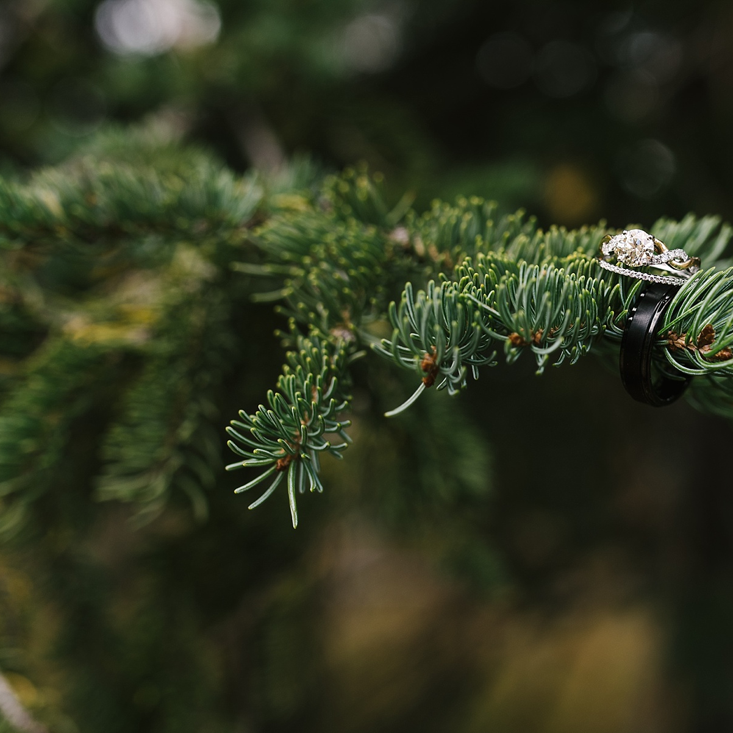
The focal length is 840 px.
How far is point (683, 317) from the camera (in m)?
0.15
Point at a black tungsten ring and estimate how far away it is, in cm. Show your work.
Pixel: (645, 348)
Edge pixels: (646, 283), (649, 404)
Size in the image = √((649 - 646)² + (404 - 283)²) = 121 px
True size ≈ 2.2 cm
Distance = focal length · true size / size in the image = 840 · 2.2 / 121 = 15.3 cm
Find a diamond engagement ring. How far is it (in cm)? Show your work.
Pixel: (646, 257)
Edge pixels: (601, 247), (697, 270)
Size in the image = √((697 - 601)² + (270 - 247)²) = 99 px
True size ≈ 2.0 cm
Distance = focal length · true size / size in the image = 840 · 2.0 / 99 = 17.0 cm
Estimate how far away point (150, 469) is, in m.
0.20
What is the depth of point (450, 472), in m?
0.23
